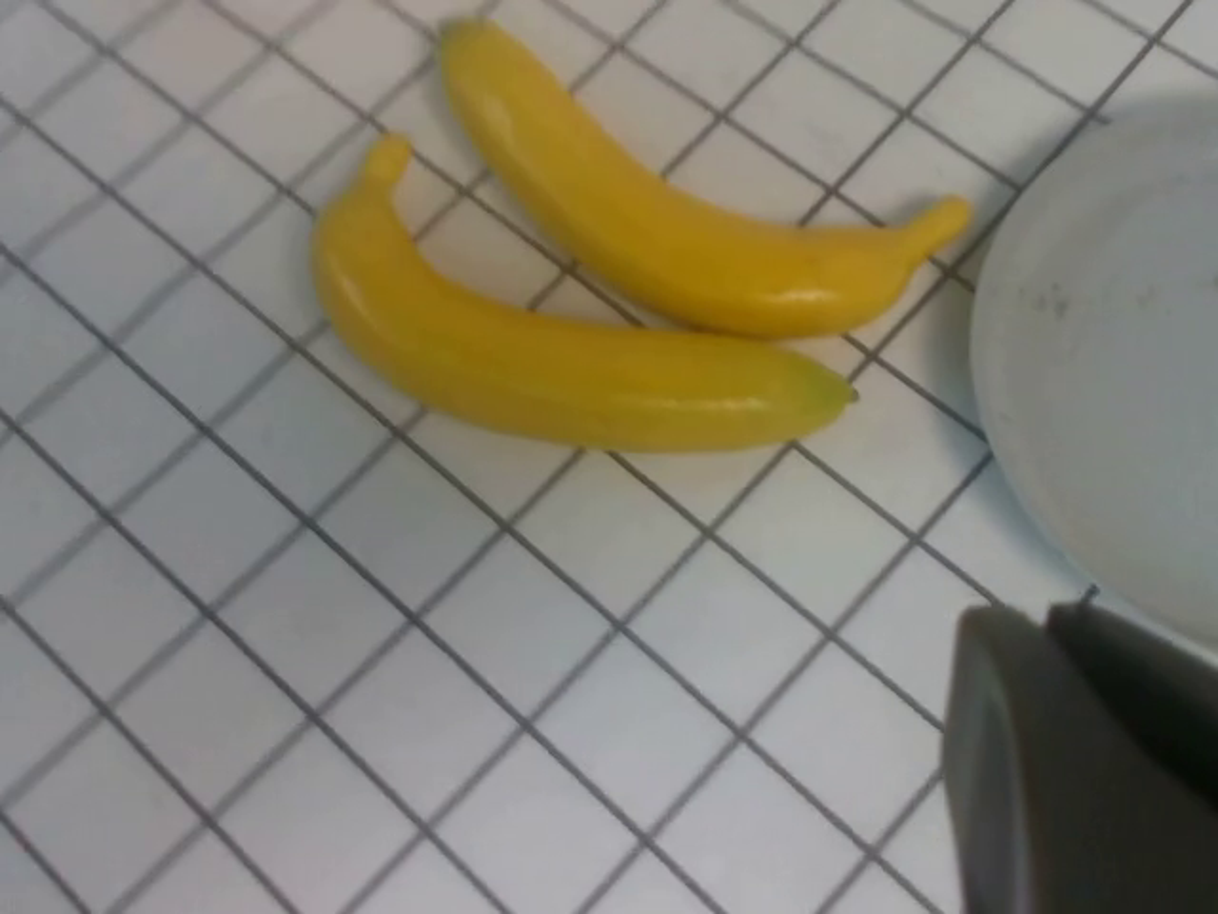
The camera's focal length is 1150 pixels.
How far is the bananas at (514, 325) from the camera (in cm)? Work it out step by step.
True size ~ 14.8 cm
Endpoints: (316, 219), (742, 448)
Size in the image = sqrt((742 - 316)**2 + (448 - 219)**2) = 484 px
Distance from the camera = focal length * true size / size in the image = 1150 * 14.8 / 484 = 35.2 cm
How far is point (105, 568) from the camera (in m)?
0.356
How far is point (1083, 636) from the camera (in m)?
0.105
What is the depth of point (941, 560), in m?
0.346
